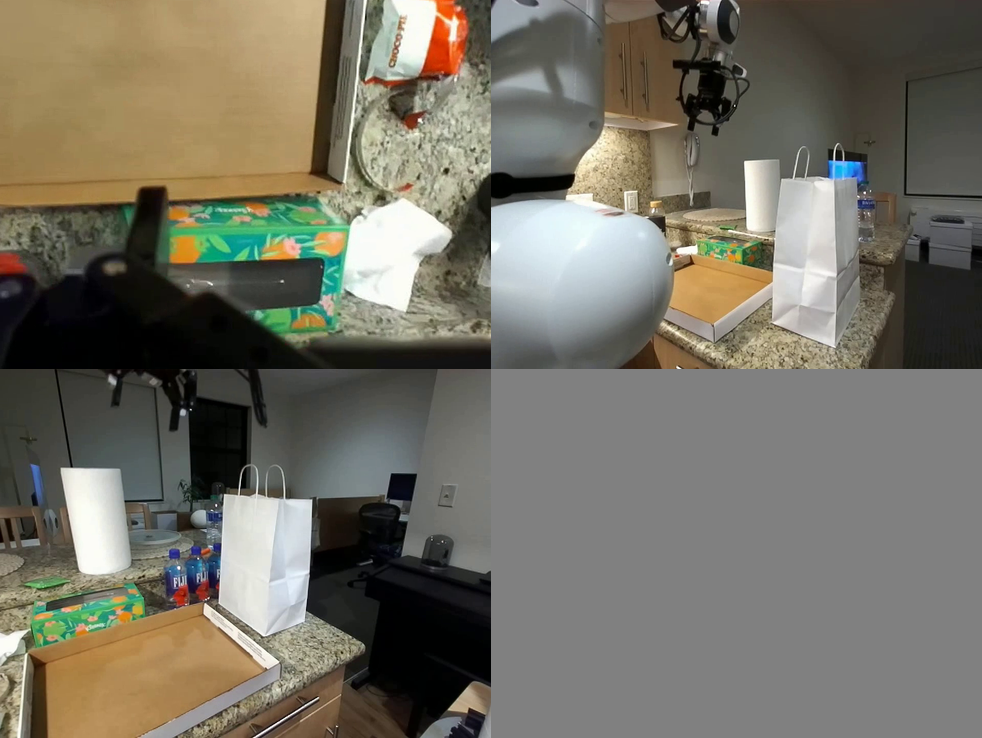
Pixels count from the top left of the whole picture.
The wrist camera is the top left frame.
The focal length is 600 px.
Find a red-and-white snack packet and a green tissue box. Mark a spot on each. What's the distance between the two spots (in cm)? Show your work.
Red-and-white snack packet: pixel (407, 37), depth ≈ 61.6 cm
Green tissue box: pixel (261, 233), depth ≈ 58.6 cm
Gap across the image ≈ 24.9 cm
Depth gap = 61.6 - 58.6 = 3.0 cm
Straight-line distance = √(gap across the image² + depth gap²) = √(24.9² + 3.0²) = 25.1 cm
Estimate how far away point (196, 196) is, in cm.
61.3
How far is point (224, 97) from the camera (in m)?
0.627
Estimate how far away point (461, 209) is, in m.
0.750
